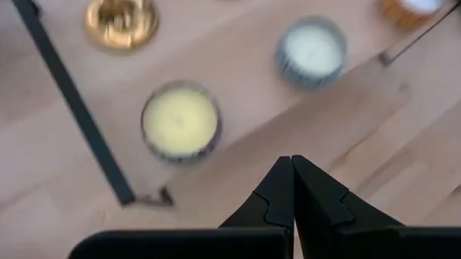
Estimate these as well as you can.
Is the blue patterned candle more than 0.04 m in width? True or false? true
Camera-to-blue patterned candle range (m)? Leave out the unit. 0.254
